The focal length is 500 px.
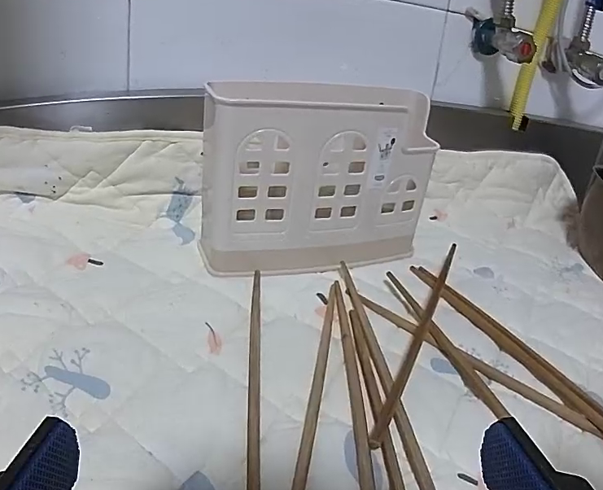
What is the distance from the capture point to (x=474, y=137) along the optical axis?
56.1 cm

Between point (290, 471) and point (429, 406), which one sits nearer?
point (290, 471)

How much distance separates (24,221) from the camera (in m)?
0.404

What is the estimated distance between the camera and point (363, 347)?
0.336 meters

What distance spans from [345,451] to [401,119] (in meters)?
0.245

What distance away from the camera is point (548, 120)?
594 mm

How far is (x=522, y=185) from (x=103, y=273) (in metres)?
0.492

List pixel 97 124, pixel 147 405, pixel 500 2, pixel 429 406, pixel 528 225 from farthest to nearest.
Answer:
pixel 528 225, pixel 500 2, pixel 97 124, pixel 429 406, pixel 147 405

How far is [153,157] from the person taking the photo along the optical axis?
1.440 feet

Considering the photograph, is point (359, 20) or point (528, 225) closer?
point (359, 20)

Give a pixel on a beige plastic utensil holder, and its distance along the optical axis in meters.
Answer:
(316,179), 0.375 meters

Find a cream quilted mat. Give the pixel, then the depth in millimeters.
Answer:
(48, 342), 299 millimeters

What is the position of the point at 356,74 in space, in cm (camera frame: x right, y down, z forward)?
(5.8, -18.1, 50.9)

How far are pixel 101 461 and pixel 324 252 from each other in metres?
0.244

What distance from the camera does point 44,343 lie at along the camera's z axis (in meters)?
0.297

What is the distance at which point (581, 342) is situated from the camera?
373 mm

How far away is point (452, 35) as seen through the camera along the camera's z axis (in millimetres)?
515

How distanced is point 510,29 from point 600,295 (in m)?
0.296

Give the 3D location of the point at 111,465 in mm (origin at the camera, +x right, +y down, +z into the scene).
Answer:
(-100, 115, 231)
